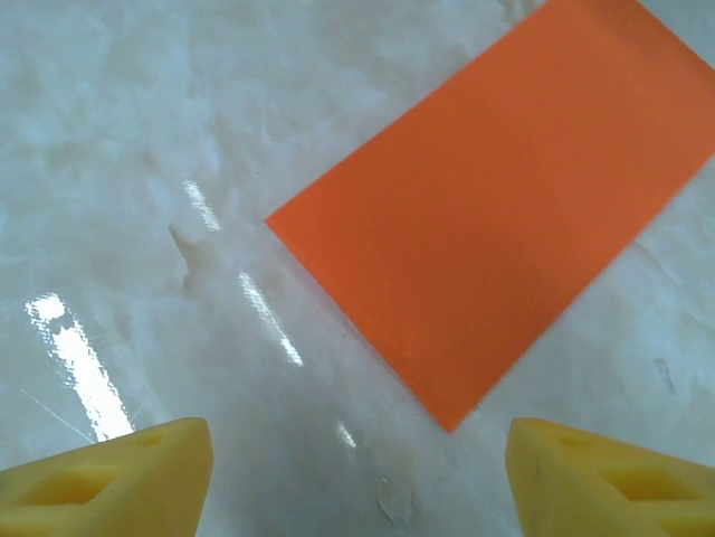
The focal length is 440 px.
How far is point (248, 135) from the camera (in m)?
0.171
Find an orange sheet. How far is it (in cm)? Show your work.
Location: (455, 234)
Edge pixels: (438, 88), (598, 272)
Size in the image = √((598 − 438)² + (272 − 88)²) = 244 px
Physical size ≈ 10.2 cm
Depth = focal length × physical size ÷ size in the image = 440 × 10.2 ÷ 244 = 18.4 cm
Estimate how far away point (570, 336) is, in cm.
17.1
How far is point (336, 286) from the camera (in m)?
0.161
